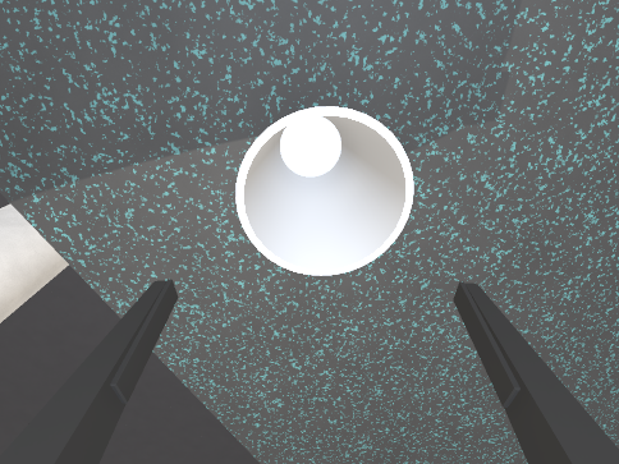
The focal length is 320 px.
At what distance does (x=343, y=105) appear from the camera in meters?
0.21

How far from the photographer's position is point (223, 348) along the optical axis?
294mm

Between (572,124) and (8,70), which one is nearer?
(8,70)

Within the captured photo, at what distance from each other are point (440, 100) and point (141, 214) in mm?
222

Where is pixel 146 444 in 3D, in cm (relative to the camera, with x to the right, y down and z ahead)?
(-81.8, 106.3, 163.9)

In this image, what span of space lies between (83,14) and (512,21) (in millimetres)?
249

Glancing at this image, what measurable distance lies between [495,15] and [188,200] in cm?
22.9

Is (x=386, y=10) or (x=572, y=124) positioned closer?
(x=386, y=10)

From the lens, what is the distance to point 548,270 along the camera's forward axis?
0.902ft

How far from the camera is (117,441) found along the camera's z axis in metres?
1.62

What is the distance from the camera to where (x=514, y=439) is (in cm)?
38.1

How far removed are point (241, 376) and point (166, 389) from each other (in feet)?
4.67

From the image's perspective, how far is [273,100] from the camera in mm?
205

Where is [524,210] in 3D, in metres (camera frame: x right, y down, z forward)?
(0.168, -0.017, 0.248)

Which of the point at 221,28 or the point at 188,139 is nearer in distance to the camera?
the point at 221,28

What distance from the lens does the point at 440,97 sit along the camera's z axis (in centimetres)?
20.9

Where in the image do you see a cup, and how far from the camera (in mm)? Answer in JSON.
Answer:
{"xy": [324, 191], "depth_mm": 201}

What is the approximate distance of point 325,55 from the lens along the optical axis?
0.640 ft
